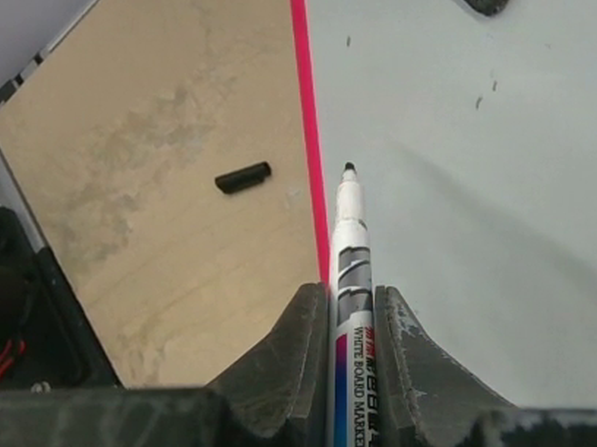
distance to the spot at pixel (98,284) minus distance to the whiteboard marker @ (348,235):
35cm
farther from viewpoint the spot at pixel (220,97) vs the spot at pixel (550,227):
the spot at pixel (220,97)
viewer distance to the spot at pixel (128,237):
51cm
the spot at pixel (455,82) vs the spot at pixel (54,117) closest:
the spot at pixel (455,82)
